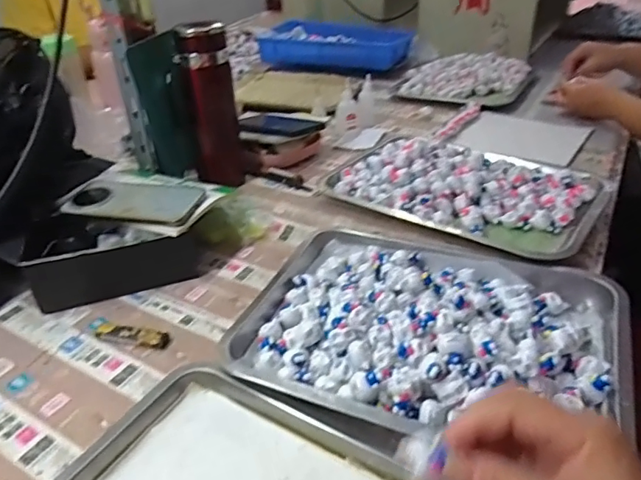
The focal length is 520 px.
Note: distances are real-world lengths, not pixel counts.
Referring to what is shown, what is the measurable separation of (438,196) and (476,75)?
22.05 inches

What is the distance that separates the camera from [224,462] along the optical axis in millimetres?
419

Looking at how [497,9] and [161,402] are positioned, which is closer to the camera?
[161,402]

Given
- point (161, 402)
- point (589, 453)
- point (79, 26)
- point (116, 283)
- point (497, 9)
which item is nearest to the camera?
point (589, 453)

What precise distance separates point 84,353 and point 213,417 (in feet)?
0.59

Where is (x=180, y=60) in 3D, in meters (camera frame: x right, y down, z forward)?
(-0.184, -0.237, 0.679)

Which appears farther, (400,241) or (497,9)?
(497,9)

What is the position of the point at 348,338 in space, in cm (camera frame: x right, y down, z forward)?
(2.6, 9.1, 48.0)

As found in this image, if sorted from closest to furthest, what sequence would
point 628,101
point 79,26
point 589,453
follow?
point 589,453 → point 628,101 → point 79,26

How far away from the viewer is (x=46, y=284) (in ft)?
1.92

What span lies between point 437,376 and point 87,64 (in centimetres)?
86.0

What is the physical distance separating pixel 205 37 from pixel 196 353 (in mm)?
404

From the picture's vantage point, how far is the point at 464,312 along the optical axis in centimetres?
47.7

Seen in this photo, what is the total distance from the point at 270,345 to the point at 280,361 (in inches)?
1.10

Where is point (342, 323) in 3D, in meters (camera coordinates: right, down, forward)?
(0.021, 0.079, 0.487)

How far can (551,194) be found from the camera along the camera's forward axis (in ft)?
2.25

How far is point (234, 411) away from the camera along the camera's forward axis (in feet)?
1.49

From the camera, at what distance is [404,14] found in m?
1.37

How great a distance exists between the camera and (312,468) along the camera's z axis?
1.352 ft

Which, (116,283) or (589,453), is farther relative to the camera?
(116,283)

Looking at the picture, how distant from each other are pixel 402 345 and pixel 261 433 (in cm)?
14.3

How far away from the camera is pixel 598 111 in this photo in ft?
2.92

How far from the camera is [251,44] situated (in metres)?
1.45
